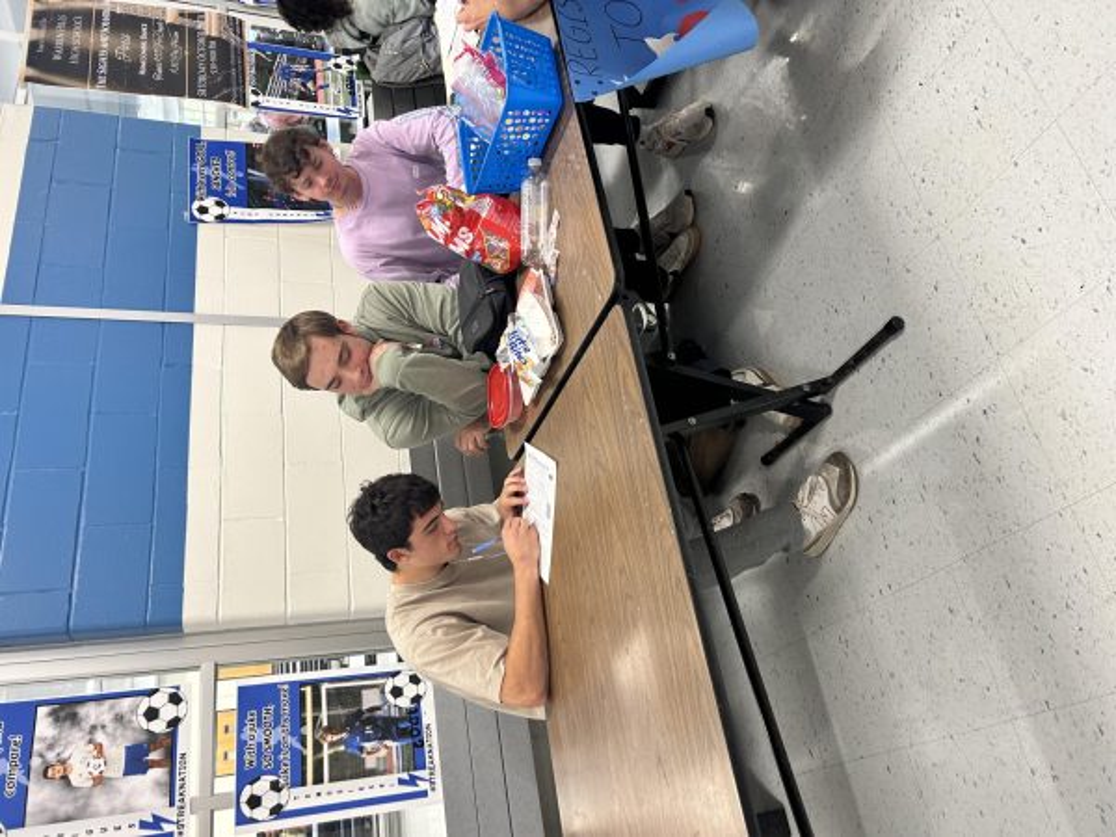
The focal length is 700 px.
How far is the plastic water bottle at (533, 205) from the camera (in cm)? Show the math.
Edges: (533, 158), (537, 266)
Physical size ≈ 27.4 cm
Size in the image = √((537 - 533)² + (266 - 158)²) = 108 px
Distance = focal length × physical size / size in the image = 700 × 27.4 / 108 = 177.6 cm
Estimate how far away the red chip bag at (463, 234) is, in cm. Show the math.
Edges: (415, 212), (520, 212)
Physical size ≈ 26.4 cm
Size in the image = 520 - 415 = 105 px
Distance = focal length × physical size / size in the image = 700 × 26.4 / 105 = 176.0 cm
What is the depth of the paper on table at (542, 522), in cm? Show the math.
Edges: (542, 451), (542, 580)
Physical size ≈ 32.1 cm
Size in the image = 580 - 451 = 129 px
Distance = focal length × physical size / size in the image = 700 × 32.1 / 129 = 174.2 cm
